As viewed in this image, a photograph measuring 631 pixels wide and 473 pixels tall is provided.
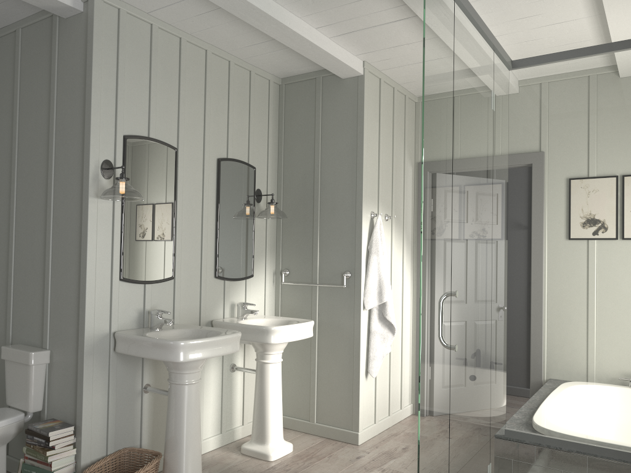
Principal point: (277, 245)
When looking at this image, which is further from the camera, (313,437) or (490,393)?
(313,437)

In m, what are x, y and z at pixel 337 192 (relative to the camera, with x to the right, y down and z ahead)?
(0.45, -0.39, 4.08)

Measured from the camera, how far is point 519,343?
159 cm

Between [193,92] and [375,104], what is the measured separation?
1411mm

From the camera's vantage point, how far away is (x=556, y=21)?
1564 mm

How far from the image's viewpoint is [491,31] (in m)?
1.67

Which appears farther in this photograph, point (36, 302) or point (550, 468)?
point (36, 302)

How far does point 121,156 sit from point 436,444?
89.4 inches

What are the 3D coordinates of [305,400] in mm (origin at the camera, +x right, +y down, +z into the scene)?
(214, 1197, 4186)

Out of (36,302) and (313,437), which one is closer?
(36,302)

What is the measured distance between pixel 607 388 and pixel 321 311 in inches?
107

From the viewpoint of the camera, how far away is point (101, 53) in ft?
9.84

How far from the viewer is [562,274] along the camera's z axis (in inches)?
60.4

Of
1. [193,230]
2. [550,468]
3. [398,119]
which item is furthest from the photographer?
[398,119]

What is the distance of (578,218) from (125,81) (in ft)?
8.27

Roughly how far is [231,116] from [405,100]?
161cm

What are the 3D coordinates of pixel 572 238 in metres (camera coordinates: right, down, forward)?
(0.82, -0.02, 1.52)

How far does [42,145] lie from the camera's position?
3.23 m

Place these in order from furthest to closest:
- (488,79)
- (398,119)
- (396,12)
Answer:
(398,119)
(396,12)
(488,79)

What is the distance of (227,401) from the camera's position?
389 cm

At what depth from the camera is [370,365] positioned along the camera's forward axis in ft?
13.1

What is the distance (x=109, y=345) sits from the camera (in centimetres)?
306

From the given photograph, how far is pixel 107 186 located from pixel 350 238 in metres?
1.79
